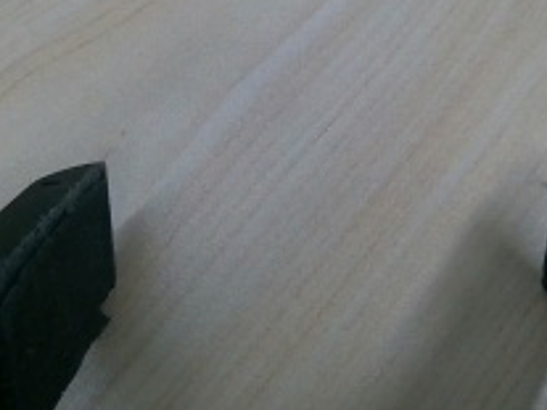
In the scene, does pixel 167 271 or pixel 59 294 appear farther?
pixel 167 271

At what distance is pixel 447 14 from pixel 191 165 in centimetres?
6.4

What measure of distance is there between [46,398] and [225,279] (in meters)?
0.040

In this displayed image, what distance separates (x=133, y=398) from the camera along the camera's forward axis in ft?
0.326

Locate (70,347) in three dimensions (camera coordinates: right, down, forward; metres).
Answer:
(-0.027, 0.019, 0.077)

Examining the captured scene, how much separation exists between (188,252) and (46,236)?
0.038 meters

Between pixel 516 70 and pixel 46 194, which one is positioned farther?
pixel 516 70

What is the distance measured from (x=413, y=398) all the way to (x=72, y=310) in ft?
0.189

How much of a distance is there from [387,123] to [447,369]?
0.047 metres

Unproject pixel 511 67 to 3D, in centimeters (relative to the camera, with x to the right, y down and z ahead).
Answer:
(5.0, -2.9, 11.7)

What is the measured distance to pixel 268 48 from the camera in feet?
0.390

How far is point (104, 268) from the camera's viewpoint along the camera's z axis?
0.093 metres

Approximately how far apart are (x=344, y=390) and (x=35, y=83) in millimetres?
85

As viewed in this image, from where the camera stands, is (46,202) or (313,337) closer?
(46,202)

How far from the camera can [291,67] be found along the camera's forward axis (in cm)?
11.7

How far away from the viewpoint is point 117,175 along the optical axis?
111 mm

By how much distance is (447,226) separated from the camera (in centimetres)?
10.7

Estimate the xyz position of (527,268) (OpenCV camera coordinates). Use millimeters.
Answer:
(46, 11, 105)

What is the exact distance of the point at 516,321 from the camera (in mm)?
102

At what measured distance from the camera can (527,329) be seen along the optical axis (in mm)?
102

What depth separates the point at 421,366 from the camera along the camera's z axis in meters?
0.100
